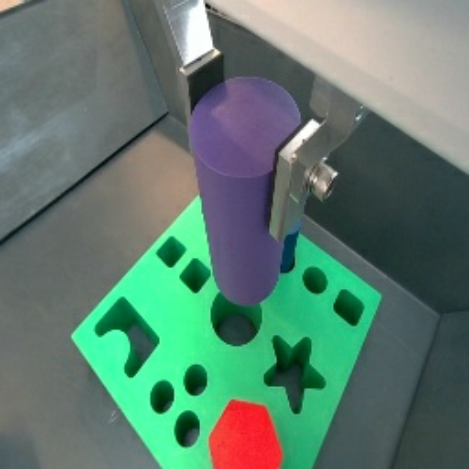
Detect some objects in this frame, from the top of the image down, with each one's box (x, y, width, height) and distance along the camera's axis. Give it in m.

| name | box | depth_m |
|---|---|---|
| green shape sorting board | [71, 198, 310, 271] | 0.278 |
| red hexagonal block | [209, 399, 73, 70] | 0.192 |

